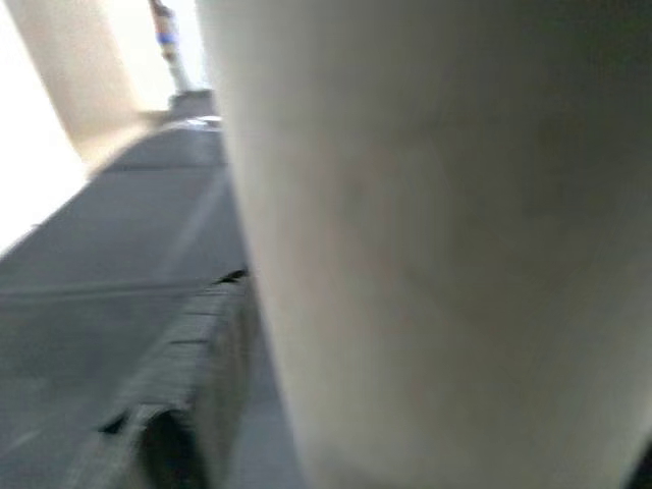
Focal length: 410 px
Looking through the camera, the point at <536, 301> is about 40 mm away.
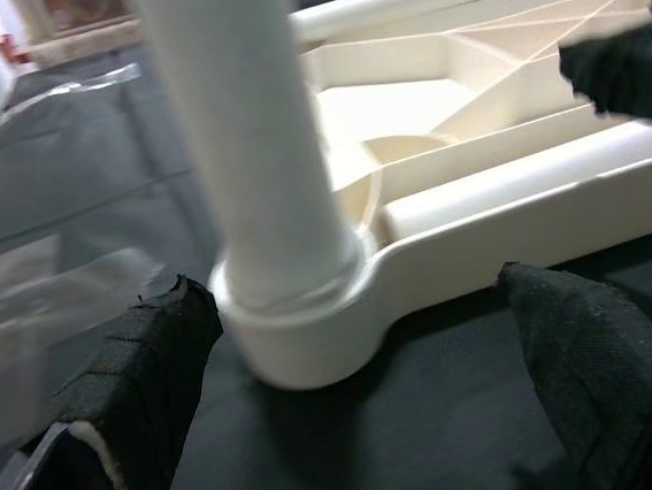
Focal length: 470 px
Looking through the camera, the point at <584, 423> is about 73 mm away.
